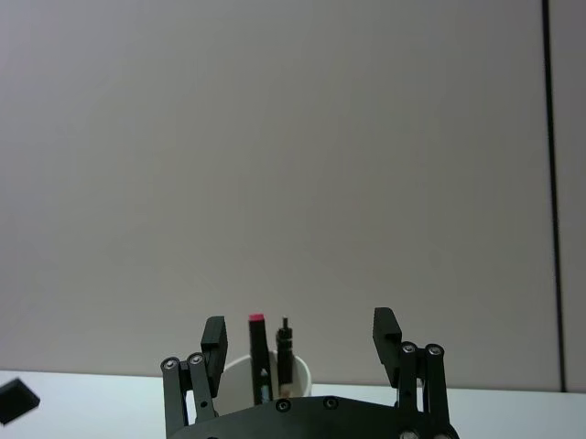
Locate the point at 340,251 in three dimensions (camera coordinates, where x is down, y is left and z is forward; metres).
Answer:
(0.031, -0.048, 0.353)

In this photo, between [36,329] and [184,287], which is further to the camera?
[36,329]

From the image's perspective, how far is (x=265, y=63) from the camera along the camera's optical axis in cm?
30.6

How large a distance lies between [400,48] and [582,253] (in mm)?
217

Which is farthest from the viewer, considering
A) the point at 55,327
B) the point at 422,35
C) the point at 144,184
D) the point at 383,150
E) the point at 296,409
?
the point at 55,327

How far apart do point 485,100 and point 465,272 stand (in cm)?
14.7

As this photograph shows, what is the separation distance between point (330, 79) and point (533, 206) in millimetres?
191

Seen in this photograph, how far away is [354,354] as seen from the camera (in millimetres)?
394

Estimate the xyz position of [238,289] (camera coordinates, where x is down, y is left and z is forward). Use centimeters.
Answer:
(7.9, 6.0, 41.1)

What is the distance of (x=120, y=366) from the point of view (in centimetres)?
53.3

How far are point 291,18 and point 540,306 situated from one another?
0.32 metres

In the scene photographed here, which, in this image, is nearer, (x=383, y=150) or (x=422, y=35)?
(x=422, y=35)

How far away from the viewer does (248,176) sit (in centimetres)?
35.3

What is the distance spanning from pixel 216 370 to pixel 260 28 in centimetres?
26.4

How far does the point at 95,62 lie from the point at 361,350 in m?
0.40

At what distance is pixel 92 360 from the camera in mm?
548

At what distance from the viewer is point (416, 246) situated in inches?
12.84

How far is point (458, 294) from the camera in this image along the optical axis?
33.1 centimetres

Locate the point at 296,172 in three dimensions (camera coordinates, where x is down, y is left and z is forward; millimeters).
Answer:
(-44, -5, 336)

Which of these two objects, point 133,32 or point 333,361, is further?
point 333,361

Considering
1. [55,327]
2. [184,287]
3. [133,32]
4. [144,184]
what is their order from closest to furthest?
[133,32] < [144,184] < [184,287] < [55,327]

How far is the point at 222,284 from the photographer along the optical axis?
41.6 cm

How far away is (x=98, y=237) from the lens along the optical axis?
448 millimetres
